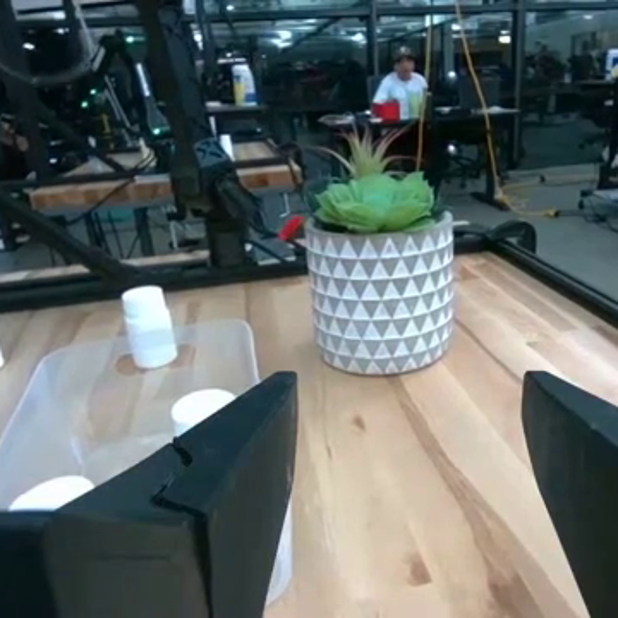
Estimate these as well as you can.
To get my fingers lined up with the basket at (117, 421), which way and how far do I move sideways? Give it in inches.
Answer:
About 8.2in to the left, I think.
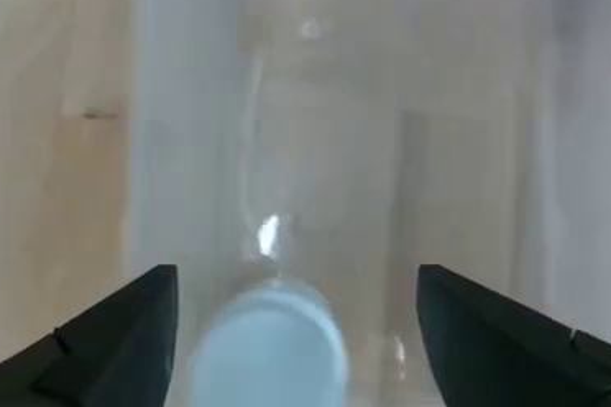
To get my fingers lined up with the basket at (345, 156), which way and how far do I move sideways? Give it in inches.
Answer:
About 0.8in to the right, I think.
